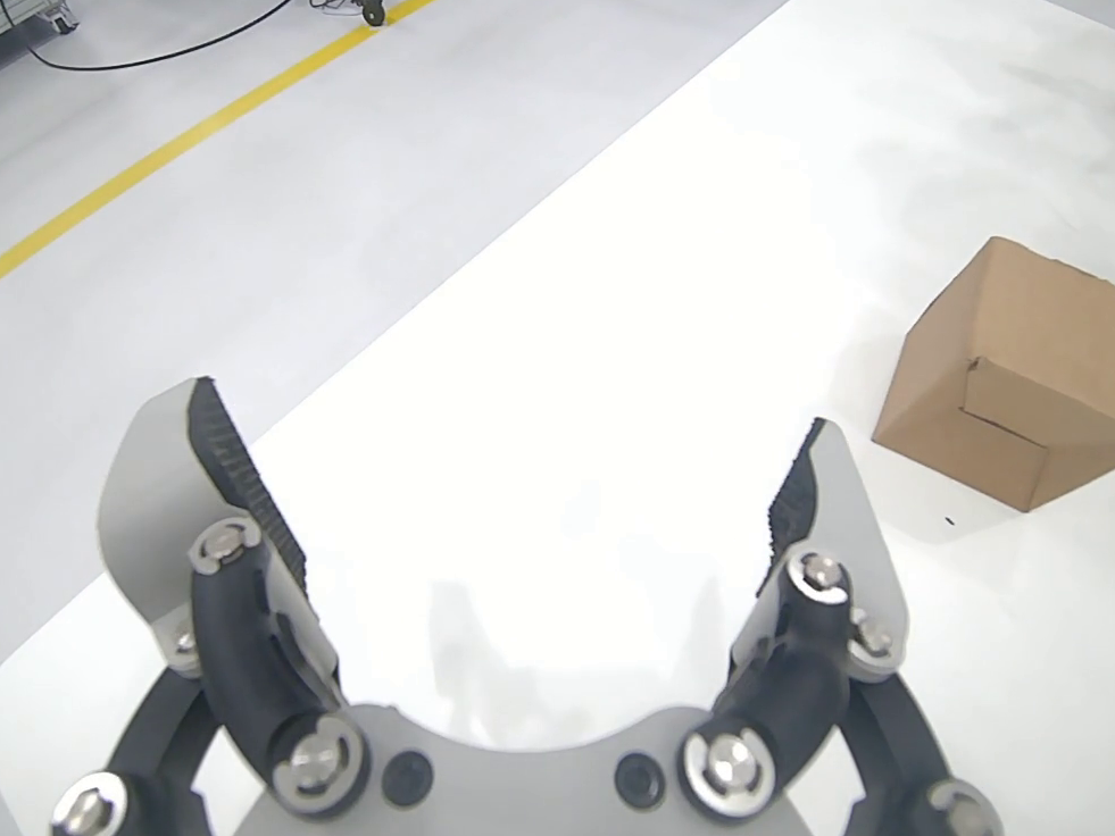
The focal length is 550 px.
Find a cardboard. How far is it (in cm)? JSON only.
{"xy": [1030, 376], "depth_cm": 21.2}
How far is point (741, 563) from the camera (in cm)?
25.0
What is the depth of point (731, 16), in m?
1.671
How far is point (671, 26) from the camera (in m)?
1.666
